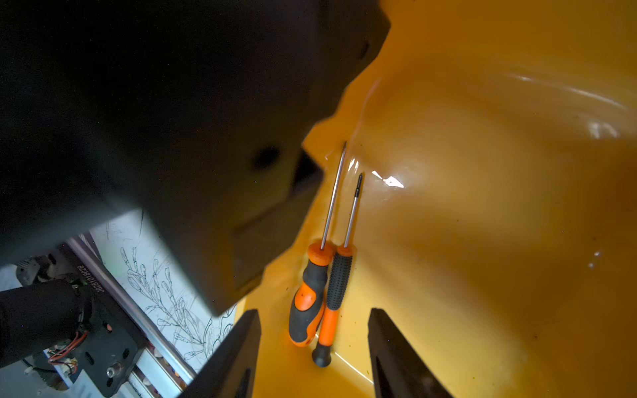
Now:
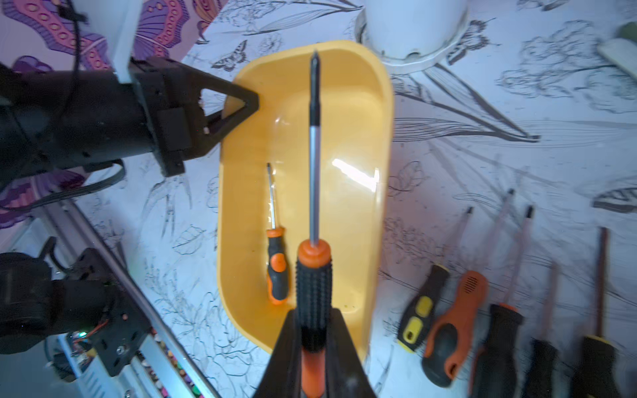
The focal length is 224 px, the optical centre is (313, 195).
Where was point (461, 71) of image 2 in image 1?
out of view
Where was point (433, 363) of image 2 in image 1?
out of view
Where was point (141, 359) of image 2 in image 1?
[141, 378]
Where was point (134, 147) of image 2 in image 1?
moved
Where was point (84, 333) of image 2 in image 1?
[60, 346]
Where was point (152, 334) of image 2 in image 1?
[150, 349]
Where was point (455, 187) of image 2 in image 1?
out of view
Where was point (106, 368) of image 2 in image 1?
[97, 388]
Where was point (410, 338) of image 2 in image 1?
out of view
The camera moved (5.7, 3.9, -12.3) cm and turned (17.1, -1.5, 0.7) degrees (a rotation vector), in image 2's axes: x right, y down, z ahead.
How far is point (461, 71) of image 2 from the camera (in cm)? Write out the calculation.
In image 1: out of view, so can't triangulate
Depth ≈ 31.3 cm
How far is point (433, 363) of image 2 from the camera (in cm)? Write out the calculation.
In image 1: out of view, so can't triangulate
Depth ≈ 19.6 cm
